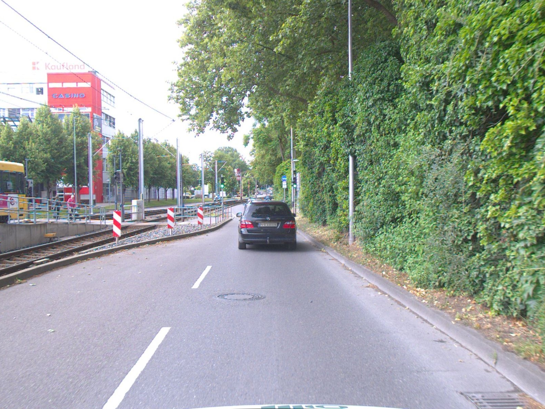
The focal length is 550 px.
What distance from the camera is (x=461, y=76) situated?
236 inches

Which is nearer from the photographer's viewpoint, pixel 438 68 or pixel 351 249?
pixel 438 68

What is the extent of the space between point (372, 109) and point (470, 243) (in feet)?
19.1

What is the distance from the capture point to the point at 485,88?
221 inches

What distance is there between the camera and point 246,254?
1535 centimetres

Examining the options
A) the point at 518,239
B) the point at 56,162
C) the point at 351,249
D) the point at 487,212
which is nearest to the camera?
the point at 518,239

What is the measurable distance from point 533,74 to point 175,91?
2435 cm

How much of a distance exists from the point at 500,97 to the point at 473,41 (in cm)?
61

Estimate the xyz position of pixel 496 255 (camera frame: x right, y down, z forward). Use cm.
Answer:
(260, 57, 638)

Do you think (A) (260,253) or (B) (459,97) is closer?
(B) (459,97)

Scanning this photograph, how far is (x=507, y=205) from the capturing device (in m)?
5.95

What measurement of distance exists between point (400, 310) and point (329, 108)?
10.6 meters

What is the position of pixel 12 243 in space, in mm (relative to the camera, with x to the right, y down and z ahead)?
(-8645, 1248, 18311)

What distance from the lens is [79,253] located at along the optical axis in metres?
16.1

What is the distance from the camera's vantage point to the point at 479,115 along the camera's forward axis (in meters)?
6.07

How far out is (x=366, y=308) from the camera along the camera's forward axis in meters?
7.83

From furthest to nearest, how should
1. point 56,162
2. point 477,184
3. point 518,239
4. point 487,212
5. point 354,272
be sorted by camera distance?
1. point 56,162
2. point 354,272
3. point 477,184
4. point 487,212
5. point 518,239

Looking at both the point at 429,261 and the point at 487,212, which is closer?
the point at 487,212

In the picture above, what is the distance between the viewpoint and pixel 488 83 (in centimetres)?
550

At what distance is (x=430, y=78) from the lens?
22.8 ft

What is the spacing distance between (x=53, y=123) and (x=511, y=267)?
7046 centimetres

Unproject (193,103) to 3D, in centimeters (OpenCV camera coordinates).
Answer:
(-392, -477, 2732)

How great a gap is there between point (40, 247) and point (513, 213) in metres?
15.4
